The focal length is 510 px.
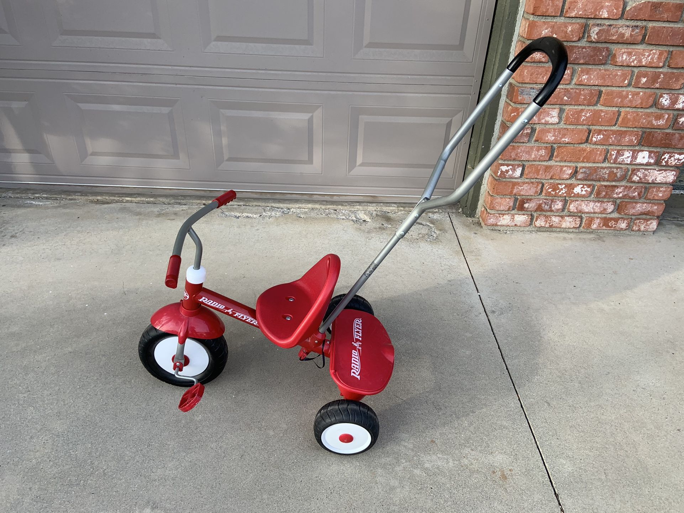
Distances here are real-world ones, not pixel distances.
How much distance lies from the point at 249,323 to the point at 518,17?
91.0 inches

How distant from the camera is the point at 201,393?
1.88 meters

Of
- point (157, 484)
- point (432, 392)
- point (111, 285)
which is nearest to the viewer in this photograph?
point (157, 484)

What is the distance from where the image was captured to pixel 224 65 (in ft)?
10.3

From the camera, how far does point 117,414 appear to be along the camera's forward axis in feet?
6.57

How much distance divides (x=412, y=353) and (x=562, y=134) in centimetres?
168

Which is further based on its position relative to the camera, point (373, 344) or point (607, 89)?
point (607, 89)

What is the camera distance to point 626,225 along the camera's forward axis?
337cm

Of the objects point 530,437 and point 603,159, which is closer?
point 530,437

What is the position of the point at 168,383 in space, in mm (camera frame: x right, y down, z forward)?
(-733, 535, 2145)

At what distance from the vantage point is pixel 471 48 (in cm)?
311

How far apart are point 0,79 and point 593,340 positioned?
3.77 metres

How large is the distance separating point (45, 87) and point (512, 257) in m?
3.10

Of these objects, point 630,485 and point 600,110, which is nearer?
point 630,485

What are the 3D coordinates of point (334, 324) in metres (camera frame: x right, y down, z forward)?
(-0.03, 0.28, 2.10)

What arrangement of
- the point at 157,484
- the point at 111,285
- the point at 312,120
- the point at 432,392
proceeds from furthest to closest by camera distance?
the point at 312,120
the point at 111,285
the point at 432,392
the point at 157,484

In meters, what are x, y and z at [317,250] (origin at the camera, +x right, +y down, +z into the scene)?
(-0.15, -0.04, 3.10)

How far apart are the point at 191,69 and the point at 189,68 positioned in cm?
2

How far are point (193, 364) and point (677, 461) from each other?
75.1 inches

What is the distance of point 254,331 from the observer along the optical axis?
8.14 ft

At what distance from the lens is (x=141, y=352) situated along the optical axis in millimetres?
2043

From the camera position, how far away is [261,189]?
3572mm

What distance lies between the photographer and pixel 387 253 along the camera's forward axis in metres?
1.85
